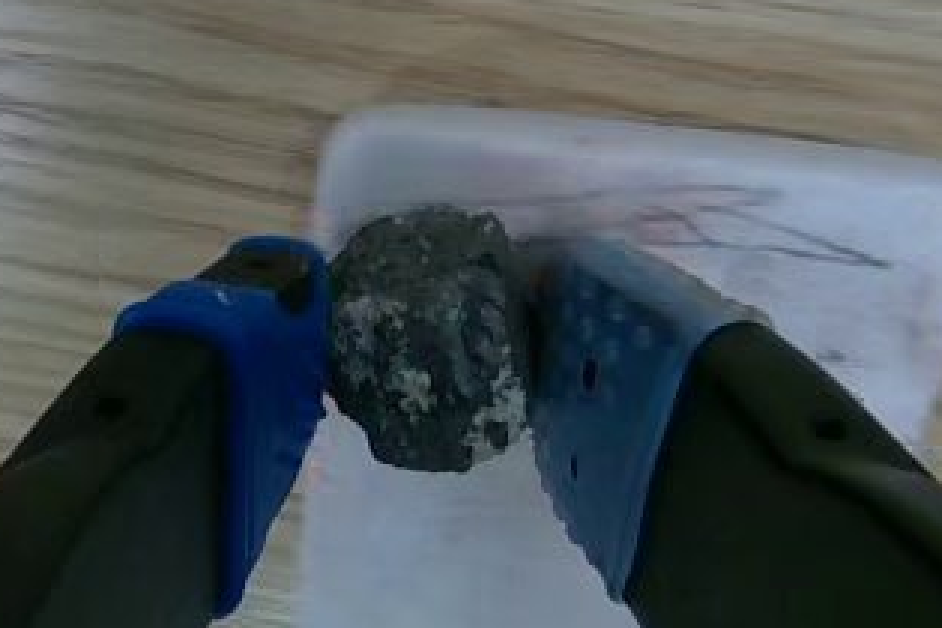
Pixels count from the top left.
Q: The dark grey speckled mineral at x=426, y=336: how wide in cm? Round it. Digits only.
A: 2
Q: If I'm looking through this camera, how far away is the dark grey speckled mineral at x=426, y=336 in cm? Round it. Digits only.
A: 13
Q: What's the depth to the white streak plate at x=829, y=285 in cm? Round it. Digits only.
A: 12
Q: how long is the dark grey speckled mineral at x=426, y=336 actually, not in the image
[cm] Round it. Digits only.
A: 3
